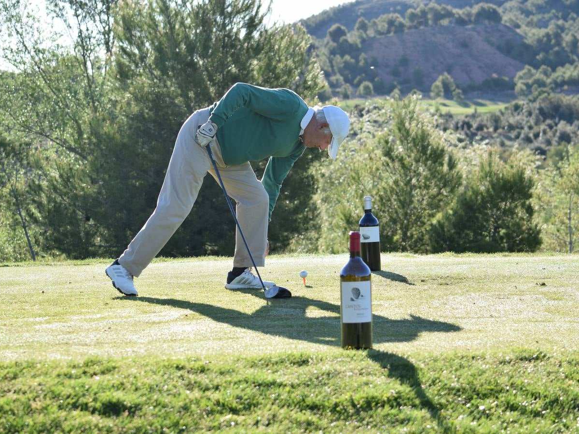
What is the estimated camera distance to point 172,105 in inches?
1191

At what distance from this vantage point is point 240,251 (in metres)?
7.84

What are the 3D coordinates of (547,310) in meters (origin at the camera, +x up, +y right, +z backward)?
(-0.77, 2.13, -5.85)

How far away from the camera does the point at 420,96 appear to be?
36.5m

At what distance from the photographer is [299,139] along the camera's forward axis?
735cm

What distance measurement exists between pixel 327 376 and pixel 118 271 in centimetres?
379

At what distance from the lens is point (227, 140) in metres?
7.11

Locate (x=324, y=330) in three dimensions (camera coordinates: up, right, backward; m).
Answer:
(-0.81, 0.25, -5.06)

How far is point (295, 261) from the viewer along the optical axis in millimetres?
11657

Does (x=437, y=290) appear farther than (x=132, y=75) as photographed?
No

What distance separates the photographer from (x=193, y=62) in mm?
30489

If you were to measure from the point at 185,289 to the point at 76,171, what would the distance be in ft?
79.4

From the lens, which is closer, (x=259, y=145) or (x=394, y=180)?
(x=259, y=145)

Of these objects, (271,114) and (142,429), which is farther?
(271,114)

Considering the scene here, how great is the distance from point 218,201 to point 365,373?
2577 cm

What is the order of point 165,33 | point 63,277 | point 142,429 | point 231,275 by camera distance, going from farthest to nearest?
1. point 165,33
2. point 63,277
3. point 231,275
4. point 142,429

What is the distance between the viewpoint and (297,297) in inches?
271

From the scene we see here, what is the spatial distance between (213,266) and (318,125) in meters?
4.45

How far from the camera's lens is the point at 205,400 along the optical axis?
11.5ft

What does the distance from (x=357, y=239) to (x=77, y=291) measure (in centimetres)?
424

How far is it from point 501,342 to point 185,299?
10.5 ft

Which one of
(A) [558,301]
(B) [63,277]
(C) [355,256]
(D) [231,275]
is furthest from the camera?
(B) [63,277]

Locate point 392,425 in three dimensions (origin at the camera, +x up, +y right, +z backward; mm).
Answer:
(-1002, 492, -3419)
